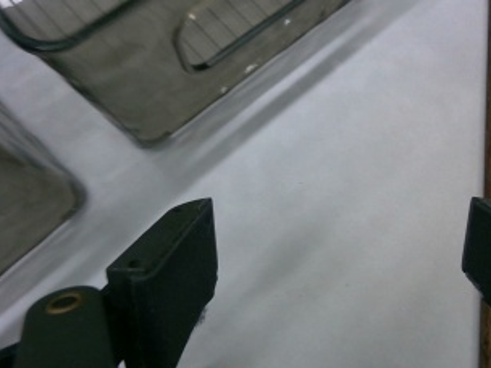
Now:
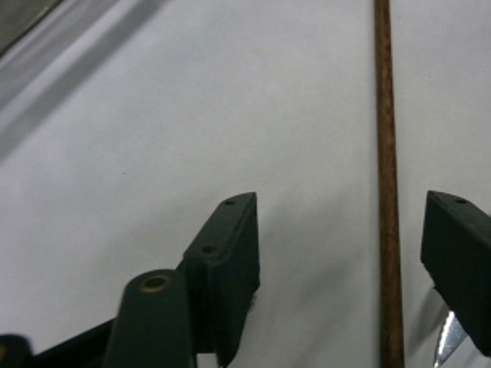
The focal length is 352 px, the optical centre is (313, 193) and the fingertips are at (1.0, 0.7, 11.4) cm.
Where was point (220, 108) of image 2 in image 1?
[372, 146]
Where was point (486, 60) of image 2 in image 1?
out of view
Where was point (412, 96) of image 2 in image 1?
out of view
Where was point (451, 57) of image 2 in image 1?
out of view
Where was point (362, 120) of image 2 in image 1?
[474, 167]
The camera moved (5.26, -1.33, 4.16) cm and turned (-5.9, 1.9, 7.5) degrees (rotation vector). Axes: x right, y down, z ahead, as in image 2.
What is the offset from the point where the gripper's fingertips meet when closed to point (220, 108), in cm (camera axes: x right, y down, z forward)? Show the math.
Match in image 1: (372, 146)
Lens distortion: small
Without the rotation = (372, 146) rotated by (5.9, -1.9, -7.5) degrees = (352, 102)
Parallax in x = 352 - 220 = 132 px
Pixels from centre = 352 - 313 = 39 px
Depth = (focal length * move right - pixels from centre * move ahead) / parallax = (352 * 5.26 - 39 * 4.16) / 132 = (1851.52 - 162.24) / 132 = 1689.28 / 132 = 12.8 cm
Right of the camera = (x - centre x) * depth / focal length = (220 - 313) * 12.8 / 352 = -3.4 cm
Down from the camera = (y - centre y) * depth / focal length = (108 - 193) * 12.8 / 352 = -3.1 cm
Offset = (right, down, depth) - fingertips = (-3.4, -3.1, 12.8) - (1.0, 0.7, 11.4) = (-4.4, -3.8, 1.4) cm
Between the fingers? no
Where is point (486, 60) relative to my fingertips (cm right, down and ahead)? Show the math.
Match in image 1: out of view, so can't triangulate
Estimated depth ~ 14.3 cm
Right of the camera = (x - centre x) * depth / focal length = (486 - 313) * 14.3 / 352 = 7.0 cm
Down from the camera = (y - centre y) * depth / focal length = (60 - 193) * 14.3 / 352 = -5.4 cm
Offset = (right, down, depth) - fingertips = (7.0, -5.4, 14.3) - (1.0, 0.7, 11.4) = (6.0, -6.1, 2.9) cm
Between the fingers? no
